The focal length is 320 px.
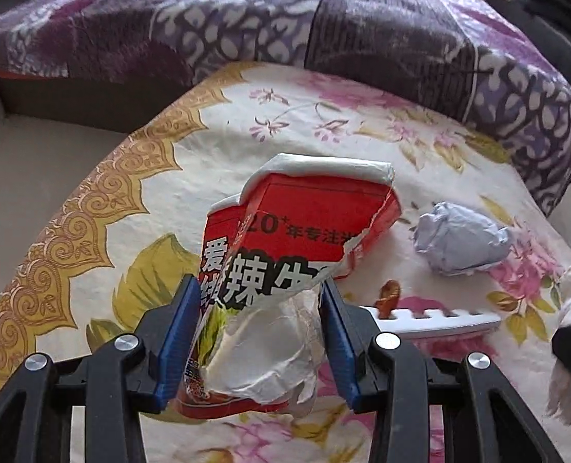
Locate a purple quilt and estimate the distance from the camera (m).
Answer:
[315,3], 0.408 m

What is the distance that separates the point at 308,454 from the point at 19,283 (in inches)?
10.88

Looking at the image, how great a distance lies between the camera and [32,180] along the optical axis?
61.2cm

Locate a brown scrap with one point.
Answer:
(390, 293)

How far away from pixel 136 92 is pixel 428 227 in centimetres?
60.0

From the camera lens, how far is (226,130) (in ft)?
1.070

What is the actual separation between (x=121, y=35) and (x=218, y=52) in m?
0.219

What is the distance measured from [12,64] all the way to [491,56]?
1.149 meters

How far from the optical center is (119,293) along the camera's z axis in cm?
22.2

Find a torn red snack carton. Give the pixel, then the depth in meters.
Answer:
(294,254), 0.088 meters

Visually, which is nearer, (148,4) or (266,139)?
(266,139)

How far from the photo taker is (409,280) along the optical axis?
9.75 inches

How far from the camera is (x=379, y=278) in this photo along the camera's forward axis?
0.247 m

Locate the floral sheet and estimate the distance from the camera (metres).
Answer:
(172, 193), 0.282 metres

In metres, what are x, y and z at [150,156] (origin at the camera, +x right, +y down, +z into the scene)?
(-0.145, -0.080, 0.312)

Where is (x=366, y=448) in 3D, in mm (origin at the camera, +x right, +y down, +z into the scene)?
(58, 148, 173)

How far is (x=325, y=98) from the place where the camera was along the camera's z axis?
0.379 meters

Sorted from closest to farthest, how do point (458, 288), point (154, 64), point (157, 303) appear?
point (157, 303), point (458, 288), point (154, 64)

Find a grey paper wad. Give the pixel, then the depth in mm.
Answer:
(459, 242), 226 mm

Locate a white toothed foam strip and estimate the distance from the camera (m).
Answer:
(438, 318), 0.203 m

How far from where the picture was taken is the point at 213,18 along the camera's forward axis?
42.3cm

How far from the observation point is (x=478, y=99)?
0.388 m

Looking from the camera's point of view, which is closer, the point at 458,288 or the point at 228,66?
the point at 458,288
